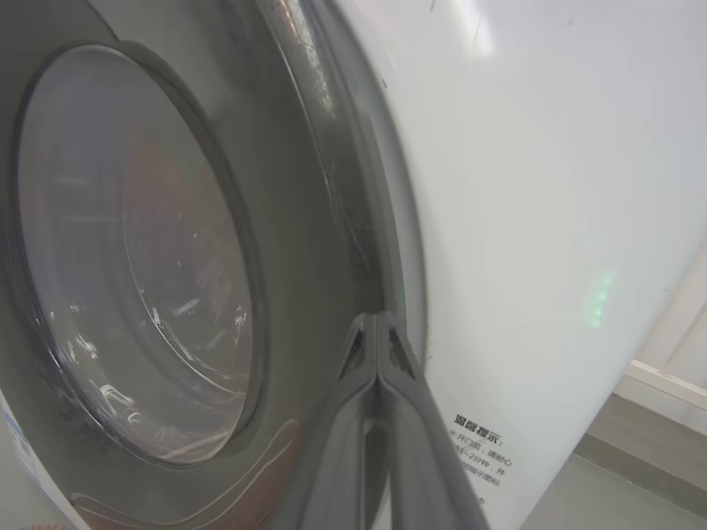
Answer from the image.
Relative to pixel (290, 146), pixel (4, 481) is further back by 43.8cm.
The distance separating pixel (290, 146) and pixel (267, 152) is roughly 1.2cm.
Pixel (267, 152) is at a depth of 13.3cm.
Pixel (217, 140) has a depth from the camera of 14.5cm.
